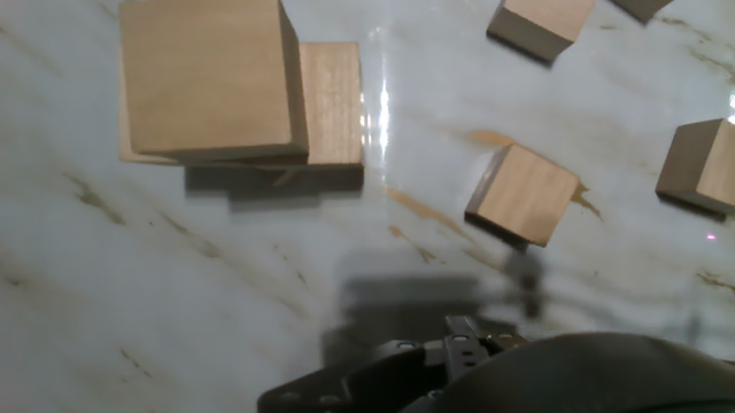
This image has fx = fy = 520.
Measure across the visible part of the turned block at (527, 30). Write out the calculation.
True span ≈ 6.4 cm
Edge pixels: (488, 30), (580, 30)
Span in pixels = 580 − 488 = 92 px
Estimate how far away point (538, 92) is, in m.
0.372
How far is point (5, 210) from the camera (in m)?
0.371
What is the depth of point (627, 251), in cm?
37.5
